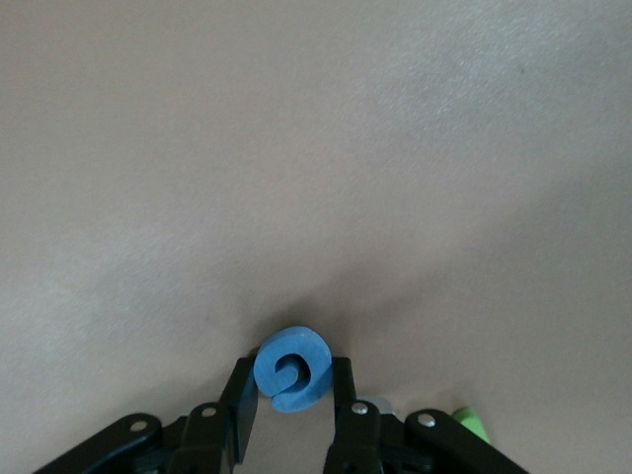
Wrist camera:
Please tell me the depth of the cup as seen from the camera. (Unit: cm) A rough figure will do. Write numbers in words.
no cup visible
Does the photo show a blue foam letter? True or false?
true
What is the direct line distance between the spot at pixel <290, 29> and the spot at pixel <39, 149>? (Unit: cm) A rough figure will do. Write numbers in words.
twelve centimetres
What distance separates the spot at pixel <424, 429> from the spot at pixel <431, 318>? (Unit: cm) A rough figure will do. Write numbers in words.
six centimetres
